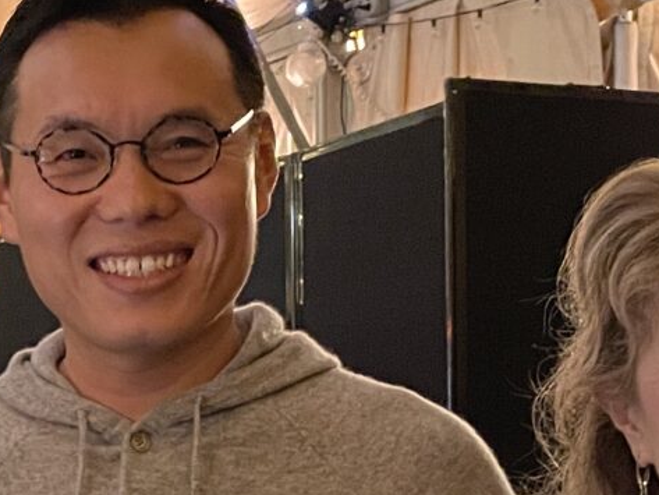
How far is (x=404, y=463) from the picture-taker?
1347 millimetres

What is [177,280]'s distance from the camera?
129 centimetres

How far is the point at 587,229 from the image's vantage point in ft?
4.18

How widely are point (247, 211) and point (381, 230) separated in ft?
4.04

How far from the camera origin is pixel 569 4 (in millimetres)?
4112

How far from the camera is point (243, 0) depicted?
514 centimetres

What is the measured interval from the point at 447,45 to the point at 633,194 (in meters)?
3.40

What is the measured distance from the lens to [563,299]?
6.09ft

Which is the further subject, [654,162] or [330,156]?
[330,156]

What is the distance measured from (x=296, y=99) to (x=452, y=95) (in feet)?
9.77

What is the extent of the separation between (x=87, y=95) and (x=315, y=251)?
149 cm

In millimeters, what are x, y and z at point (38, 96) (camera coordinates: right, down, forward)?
(-249, -129, 1320)

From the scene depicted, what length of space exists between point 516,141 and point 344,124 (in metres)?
2.77

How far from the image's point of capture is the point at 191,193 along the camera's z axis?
130cm

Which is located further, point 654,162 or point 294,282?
point 294,282

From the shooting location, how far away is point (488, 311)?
236 cm

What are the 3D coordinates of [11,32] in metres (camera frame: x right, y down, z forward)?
(-0.28, -0.19, 1.38)

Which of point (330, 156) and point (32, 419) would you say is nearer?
point (32, 419)

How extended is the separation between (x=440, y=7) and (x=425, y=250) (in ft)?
7.61

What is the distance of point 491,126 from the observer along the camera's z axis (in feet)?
7.76

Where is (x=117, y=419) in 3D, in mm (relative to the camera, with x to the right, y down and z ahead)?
(-184, 150, 1333)
